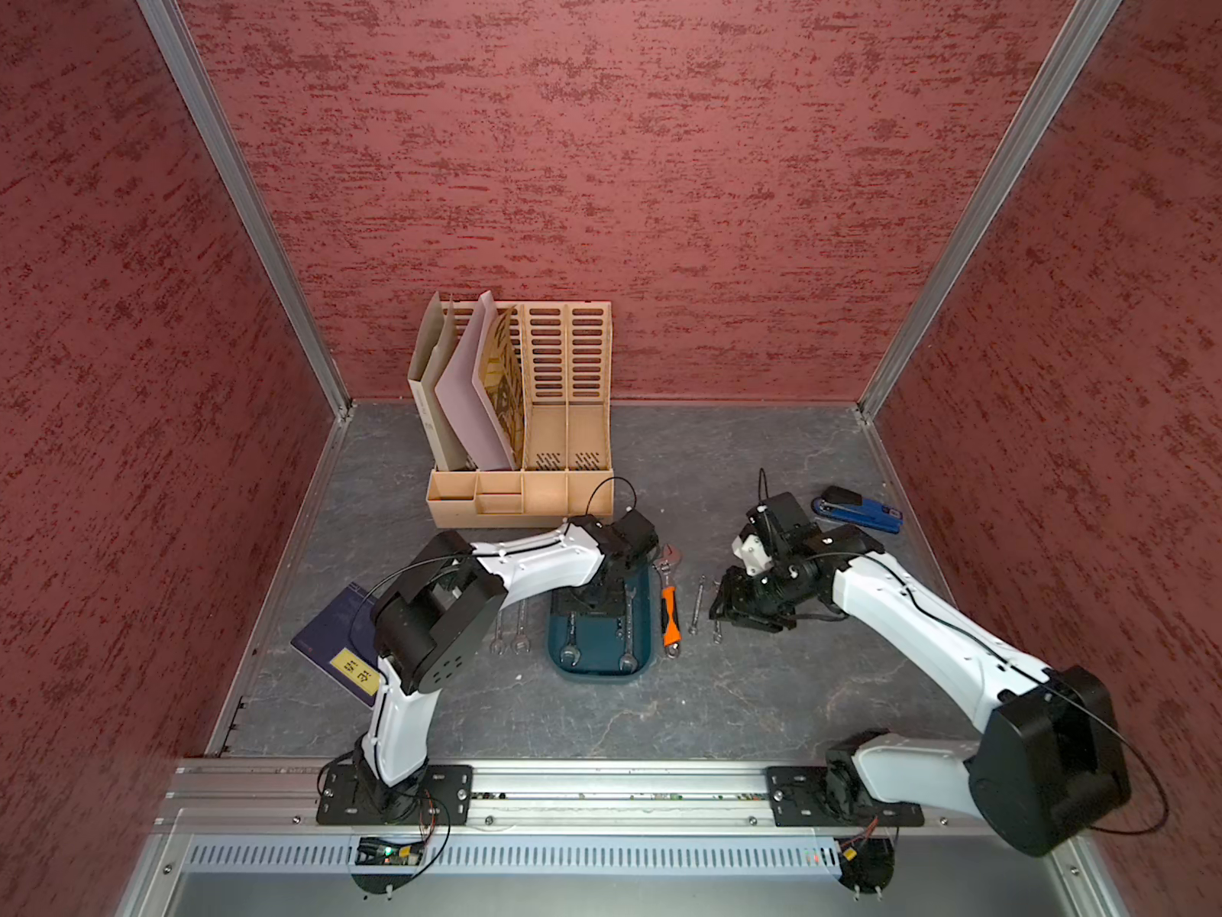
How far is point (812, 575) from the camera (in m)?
0.602
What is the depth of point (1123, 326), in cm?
69.0
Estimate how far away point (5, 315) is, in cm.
53.8
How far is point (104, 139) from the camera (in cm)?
64.4
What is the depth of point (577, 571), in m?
0.643
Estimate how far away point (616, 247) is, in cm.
97.3
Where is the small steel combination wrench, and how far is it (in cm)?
(693, 630), 90.6 cm
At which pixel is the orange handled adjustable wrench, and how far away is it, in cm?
(673, 632), 89.5 cm
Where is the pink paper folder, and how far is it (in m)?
(457, 390), 0.909 m
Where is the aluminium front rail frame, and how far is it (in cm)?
(571, 840), 73.9 cm
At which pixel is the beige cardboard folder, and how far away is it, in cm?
(425, 370), 85.2 cm
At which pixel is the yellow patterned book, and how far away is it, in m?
(499, 328), 0.987 m
